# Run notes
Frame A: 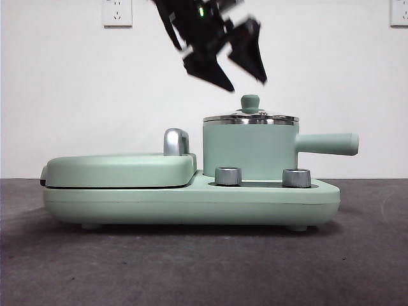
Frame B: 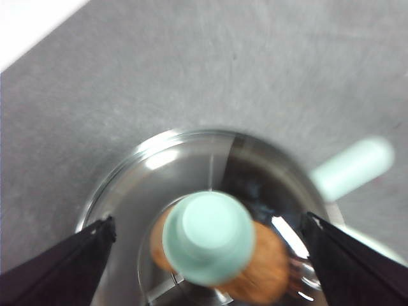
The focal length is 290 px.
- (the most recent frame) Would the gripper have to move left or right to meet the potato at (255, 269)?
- right
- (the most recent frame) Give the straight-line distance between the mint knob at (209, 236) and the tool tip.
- approximately 1.4 cm
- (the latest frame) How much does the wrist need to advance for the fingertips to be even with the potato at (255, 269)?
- approximately 3.3 cm
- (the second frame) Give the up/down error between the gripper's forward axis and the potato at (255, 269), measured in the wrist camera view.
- down 5.4 cm
